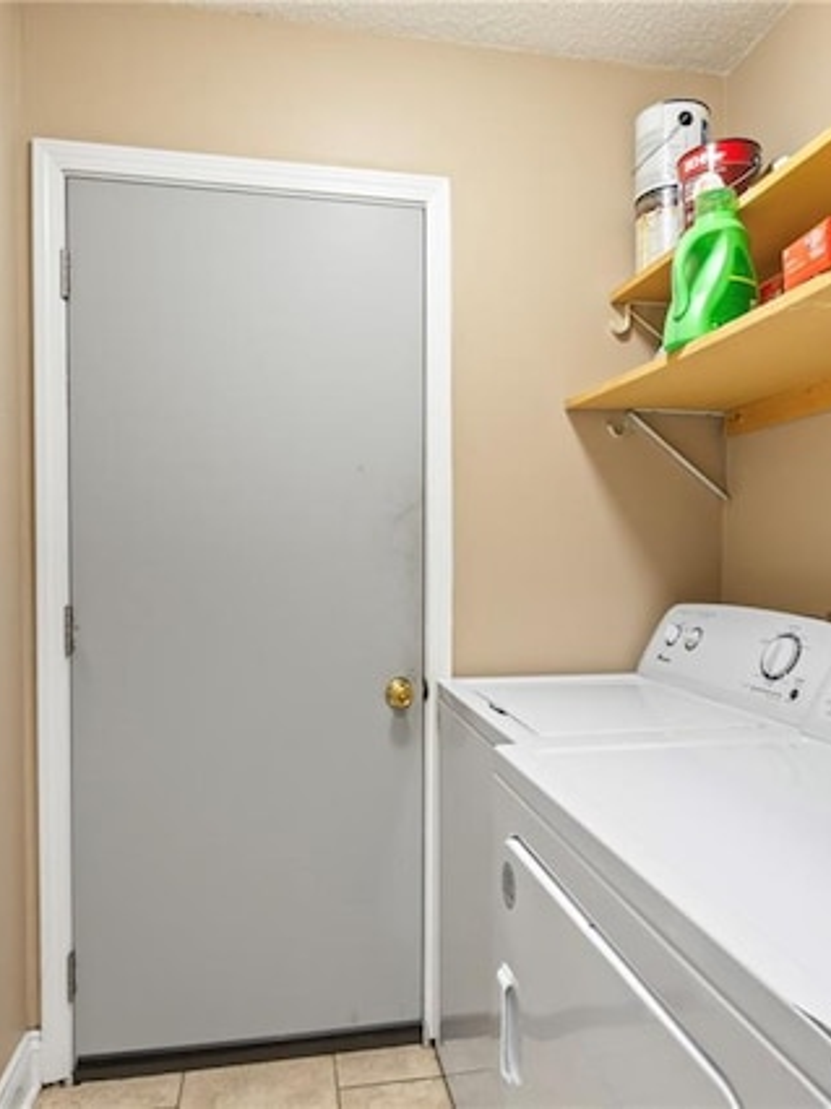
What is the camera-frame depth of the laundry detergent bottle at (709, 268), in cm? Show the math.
Edge pixels: (720, 184), (702, 337)
Physical size across the line of sight ≈ 30.1 cm
Size in pixels = sqrt((720 - 702)^2 + (337 - 184)^2) = 154 px
Focal length ≈ 720 px
Distance from the camera = focal length * physical size / size in pixels = 720 * 30.1 / 154 = 140.7 cm
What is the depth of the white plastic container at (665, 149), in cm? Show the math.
Edge pixels: (672, 98), (672, 186)
Physical size across the line of sight ≈ 21.3 cm
Size in pixels = 186 - 98 = 88 px
Distance from the camera = focal length * physical size / size in pixels = 720 * 21.3 / 88 = 174.3 cm
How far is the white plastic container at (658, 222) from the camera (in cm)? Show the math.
Edge pixels: (677, 184), (637, 271)
Physical size across the line of sight ≈ 22.9 cm
Size in pixels = sqrt((677 - 637)^2 + (271 - 184)^2) = 96 px
Distance from the camera = focal length * physical size / size in pixels = 720 * 22.9 / 96 = 171.8 cm
